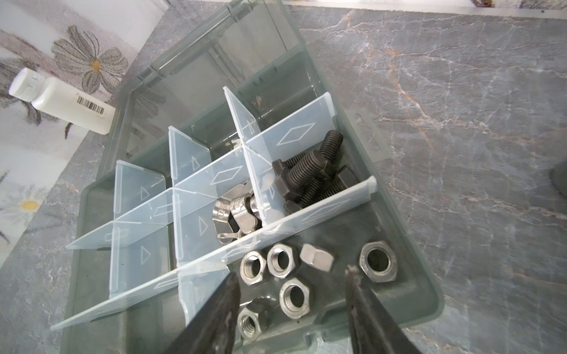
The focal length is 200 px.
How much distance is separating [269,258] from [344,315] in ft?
0.216

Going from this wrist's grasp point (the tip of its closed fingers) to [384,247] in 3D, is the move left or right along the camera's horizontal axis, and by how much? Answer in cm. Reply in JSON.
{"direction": "right", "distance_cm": 6.5}

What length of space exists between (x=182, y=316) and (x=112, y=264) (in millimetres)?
79

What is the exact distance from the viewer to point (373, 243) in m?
0.142

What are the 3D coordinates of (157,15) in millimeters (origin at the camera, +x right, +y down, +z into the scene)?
(-289, -313, 432)

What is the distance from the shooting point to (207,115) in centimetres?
20.1

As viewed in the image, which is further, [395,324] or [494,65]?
[494,65]

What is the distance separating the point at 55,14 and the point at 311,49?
1.456ft

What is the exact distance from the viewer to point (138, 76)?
347 mm

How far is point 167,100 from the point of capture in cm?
30.6

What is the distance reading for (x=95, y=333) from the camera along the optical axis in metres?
0.194

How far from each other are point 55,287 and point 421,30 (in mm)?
547

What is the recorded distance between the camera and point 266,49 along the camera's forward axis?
256mm

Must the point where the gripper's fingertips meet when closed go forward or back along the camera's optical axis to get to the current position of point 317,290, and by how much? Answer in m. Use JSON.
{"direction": "forward", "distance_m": 0.062}

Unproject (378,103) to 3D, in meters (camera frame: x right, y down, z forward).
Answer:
(0.081, -0.057, 0.185)

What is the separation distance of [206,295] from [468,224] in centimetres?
19.3

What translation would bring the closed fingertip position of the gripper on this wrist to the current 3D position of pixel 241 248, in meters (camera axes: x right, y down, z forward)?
(-0.036, 0.004, 0.055)

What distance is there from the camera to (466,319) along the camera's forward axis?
12.4 cm

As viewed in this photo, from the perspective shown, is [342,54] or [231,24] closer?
[342,54]

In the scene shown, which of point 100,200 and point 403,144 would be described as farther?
point 100,200

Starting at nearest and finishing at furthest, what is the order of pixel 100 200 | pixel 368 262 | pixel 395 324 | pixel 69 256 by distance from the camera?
pixel 395 324 → pixel 368 262 → pixel 100 200 → pixel 69 256

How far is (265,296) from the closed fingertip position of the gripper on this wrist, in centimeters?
9.2

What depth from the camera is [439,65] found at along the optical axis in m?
0.175

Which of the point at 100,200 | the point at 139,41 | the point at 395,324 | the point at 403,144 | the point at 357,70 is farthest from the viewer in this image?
the point at 139,41

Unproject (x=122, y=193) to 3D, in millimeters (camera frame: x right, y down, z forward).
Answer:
(-169, 22, 200)

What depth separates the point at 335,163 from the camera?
17.7cm

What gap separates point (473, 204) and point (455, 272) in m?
0.045
